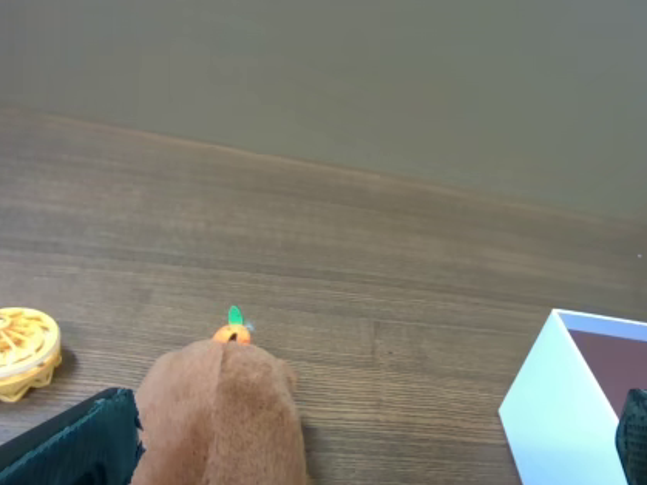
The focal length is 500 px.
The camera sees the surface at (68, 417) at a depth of 8.3 centimeters.
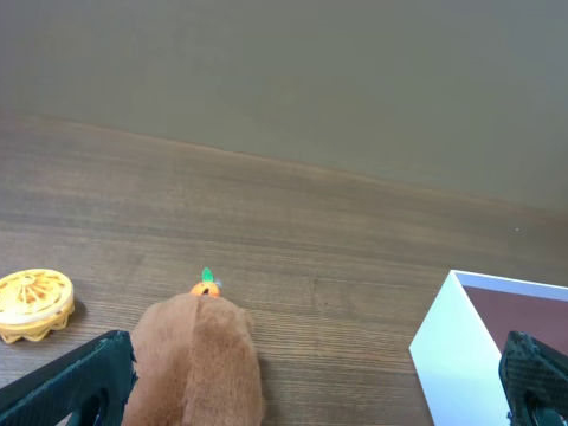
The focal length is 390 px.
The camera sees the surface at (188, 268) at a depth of 36.4 centimeters.
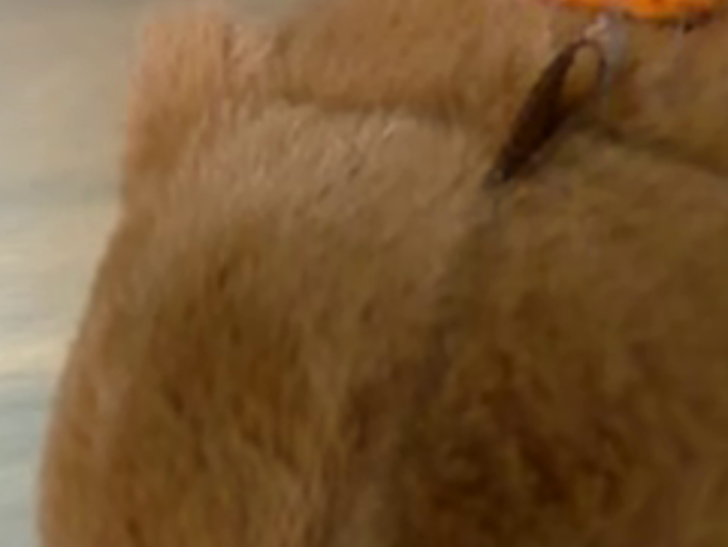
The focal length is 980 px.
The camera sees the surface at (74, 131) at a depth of 27.7 centimeters.
